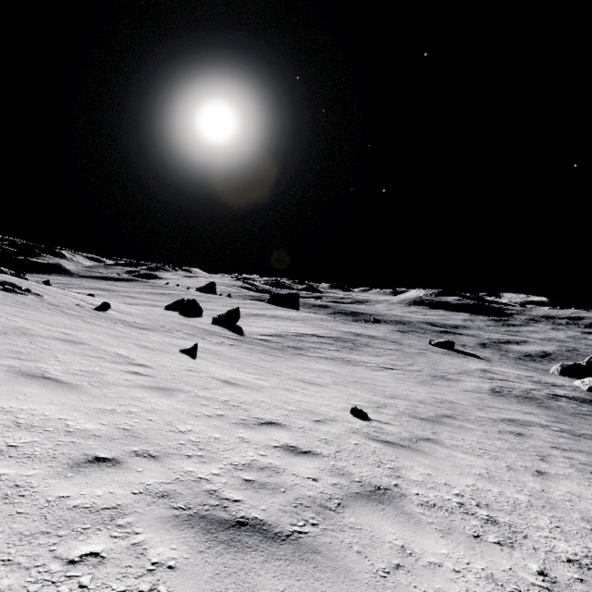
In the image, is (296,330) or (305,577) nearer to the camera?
(305,577)

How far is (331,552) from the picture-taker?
218 cm

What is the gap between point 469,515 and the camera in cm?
337

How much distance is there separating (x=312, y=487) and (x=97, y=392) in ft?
11.3

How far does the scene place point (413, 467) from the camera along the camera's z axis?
454cm

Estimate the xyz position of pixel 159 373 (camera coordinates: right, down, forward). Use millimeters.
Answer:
(-3192, 1807, 6926)

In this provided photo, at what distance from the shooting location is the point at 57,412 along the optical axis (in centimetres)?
336

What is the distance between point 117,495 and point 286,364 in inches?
519

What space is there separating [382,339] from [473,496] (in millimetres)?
34950

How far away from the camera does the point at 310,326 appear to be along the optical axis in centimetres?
4131

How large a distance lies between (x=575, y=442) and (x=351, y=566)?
12230 millimetres

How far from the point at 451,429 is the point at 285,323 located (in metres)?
34.5

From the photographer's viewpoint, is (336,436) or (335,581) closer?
(335,581)

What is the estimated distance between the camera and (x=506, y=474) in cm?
545

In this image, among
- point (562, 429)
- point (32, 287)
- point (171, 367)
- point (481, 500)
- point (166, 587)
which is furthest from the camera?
point (32, 287)

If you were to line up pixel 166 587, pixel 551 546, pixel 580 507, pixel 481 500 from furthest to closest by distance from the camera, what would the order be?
pixel 580 507, pixel 481 500, pixel 551 546, pixel 166 587

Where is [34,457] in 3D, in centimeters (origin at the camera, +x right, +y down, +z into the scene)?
(-210, 130, 238)

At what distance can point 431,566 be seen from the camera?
7.62 feet

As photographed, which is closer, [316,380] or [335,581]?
[335,581]

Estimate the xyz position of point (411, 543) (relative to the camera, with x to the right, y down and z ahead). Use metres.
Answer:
(1.00, 2.14, 2.56)

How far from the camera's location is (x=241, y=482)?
287cm

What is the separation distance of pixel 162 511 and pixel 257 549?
74 centimetres

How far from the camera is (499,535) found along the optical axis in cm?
309
